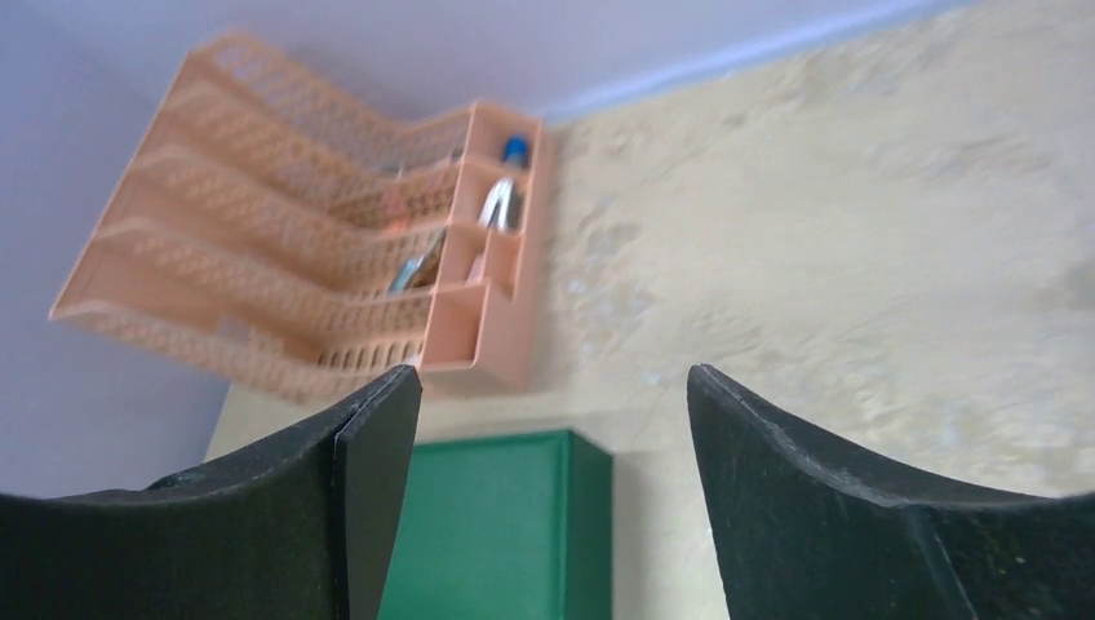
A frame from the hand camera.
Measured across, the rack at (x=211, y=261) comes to 42.0 cm.
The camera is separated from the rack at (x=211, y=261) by 53.3 cm.
